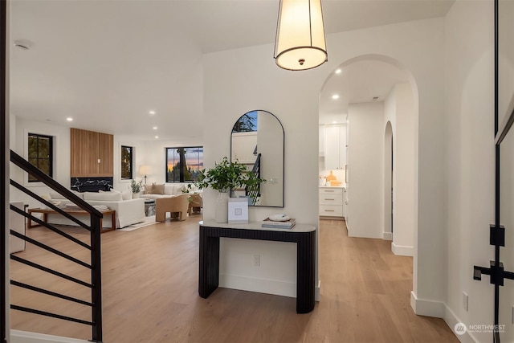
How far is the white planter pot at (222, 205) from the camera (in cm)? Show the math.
Opposite edges: (222, 192), (220, 223)
Actual span ≈ 31.9 cm
Span in the image = √((222 - 220)² + (223 - 192)²) = 31 px
Focal length ≈ 270 px
Distance = focal length × actual span / span in the image = 270 × 31.9 / 31 = 277.8 cm
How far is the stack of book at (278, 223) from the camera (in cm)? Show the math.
Opposite edges: (261, 223), (295, 224)
Actual span ≈ 31.9 cm
Span in the image = √((295 - 261)² + (224 - 223)²) = 34 px
Distance = focal length × actual span / span in the image = 270 × 31.9 / 34 = 253.3 cm
